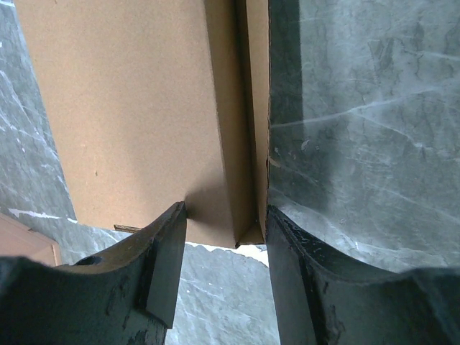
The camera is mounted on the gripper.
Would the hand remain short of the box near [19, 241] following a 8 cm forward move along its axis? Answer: No.
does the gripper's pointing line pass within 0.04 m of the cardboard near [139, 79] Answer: No.
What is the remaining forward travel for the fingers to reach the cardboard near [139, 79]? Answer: Approximately 0.044 m.
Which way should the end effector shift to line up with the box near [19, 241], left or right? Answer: Pretty sure it's left.
